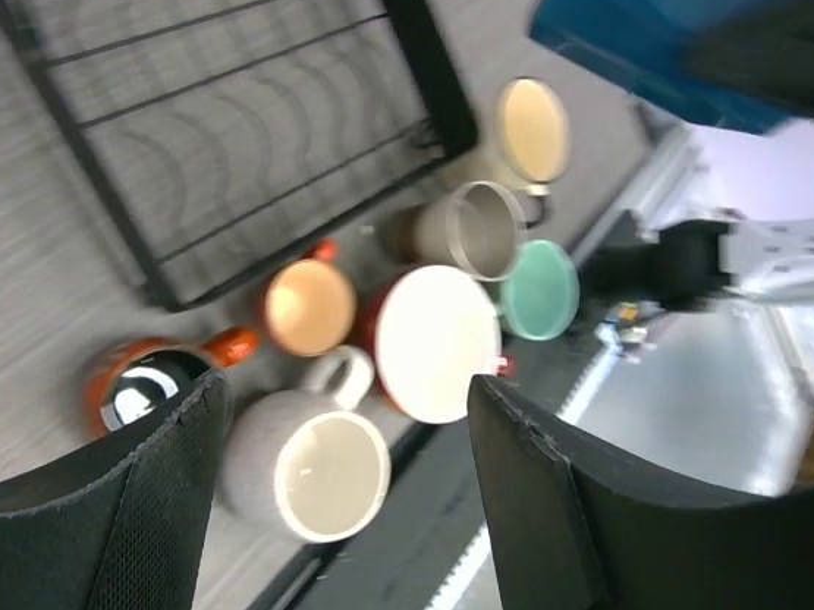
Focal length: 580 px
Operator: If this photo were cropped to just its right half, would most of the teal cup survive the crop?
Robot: Yes.
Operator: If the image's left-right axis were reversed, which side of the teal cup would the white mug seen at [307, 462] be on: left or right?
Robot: Right.
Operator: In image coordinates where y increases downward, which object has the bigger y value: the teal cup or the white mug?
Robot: The white mug.
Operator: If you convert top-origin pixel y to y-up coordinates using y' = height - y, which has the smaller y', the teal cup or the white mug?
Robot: The white mug.
